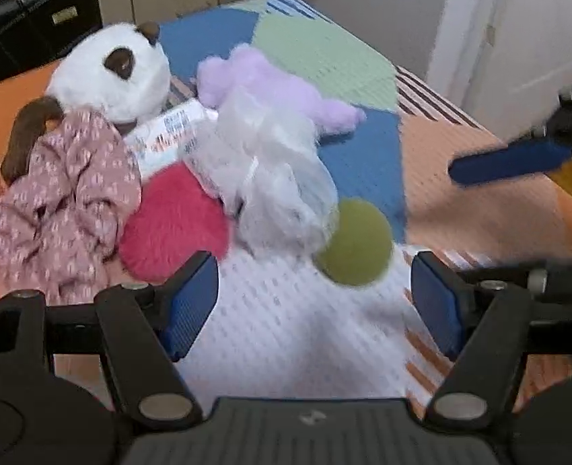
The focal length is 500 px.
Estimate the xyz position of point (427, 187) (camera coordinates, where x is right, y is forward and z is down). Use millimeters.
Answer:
(93, 322, -28)

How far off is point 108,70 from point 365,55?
0.764ft

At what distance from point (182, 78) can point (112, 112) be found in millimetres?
109

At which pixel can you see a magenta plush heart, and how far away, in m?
(175,231), 0.252 m

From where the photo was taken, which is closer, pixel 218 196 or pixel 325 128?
pixel 218 196

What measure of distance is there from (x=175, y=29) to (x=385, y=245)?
0.289 m

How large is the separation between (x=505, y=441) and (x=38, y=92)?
0.401 metres

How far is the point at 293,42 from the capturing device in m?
0.416

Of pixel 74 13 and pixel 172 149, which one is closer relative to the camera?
pixel 172 149

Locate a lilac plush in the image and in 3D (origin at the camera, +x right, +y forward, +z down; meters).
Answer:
[276,88], at (-0.007, 0.309, -0.091)

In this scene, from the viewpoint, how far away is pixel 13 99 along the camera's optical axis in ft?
1.153

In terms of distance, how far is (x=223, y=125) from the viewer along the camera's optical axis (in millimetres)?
257

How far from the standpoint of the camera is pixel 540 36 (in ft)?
3.188

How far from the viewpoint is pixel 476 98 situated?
1.006 meters

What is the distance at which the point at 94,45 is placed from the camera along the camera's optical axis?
27.6 centimetres

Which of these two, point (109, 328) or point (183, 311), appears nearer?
point (109, 328)

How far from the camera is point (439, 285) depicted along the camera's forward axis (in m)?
0.122

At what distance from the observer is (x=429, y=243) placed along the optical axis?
0.295m

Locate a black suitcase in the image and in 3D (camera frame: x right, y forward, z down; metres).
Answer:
(8, 25), at (-0.481, 0.709, -0.330)

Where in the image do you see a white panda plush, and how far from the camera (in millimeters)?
[116, 79], 275 millimeters

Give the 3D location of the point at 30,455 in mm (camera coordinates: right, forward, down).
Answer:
(-30, 51, 28)
